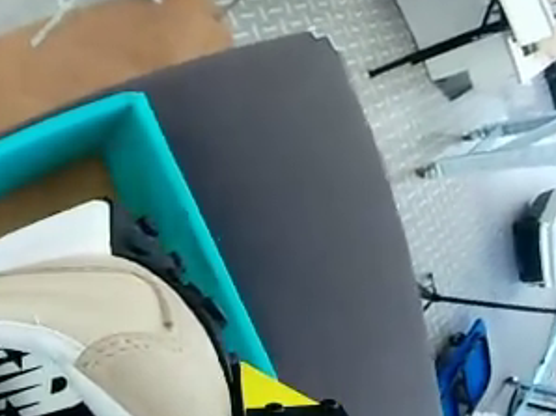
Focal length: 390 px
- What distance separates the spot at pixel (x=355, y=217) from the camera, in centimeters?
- 47.0 cm
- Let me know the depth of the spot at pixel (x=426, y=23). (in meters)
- 1.783 m
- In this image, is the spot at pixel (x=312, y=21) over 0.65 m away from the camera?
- yes
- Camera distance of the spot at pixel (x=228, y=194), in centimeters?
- 38.1 cm
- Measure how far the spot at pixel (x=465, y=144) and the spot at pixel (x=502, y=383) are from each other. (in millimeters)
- 1773 mm
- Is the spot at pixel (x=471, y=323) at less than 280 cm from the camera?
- yes
